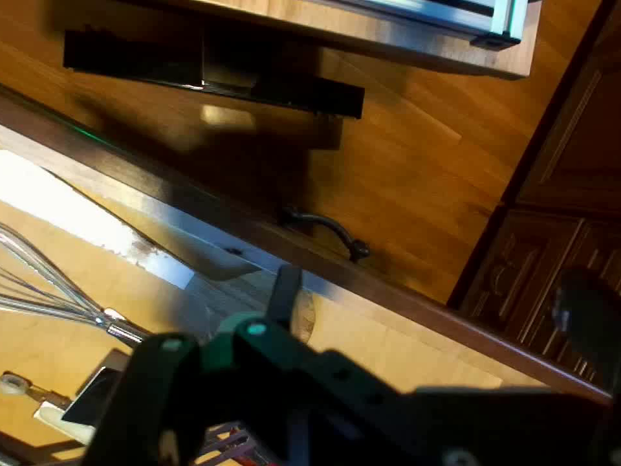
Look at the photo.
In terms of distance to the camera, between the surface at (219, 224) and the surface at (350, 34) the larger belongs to the surface at (350, 34).
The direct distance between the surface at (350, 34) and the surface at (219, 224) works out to 26.1 centimetres.
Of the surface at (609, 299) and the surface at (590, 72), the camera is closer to the surface at (609, 299).
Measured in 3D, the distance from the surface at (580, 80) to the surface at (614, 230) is 52.9 centimetres.
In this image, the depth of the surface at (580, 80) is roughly 121.9 centimetres.
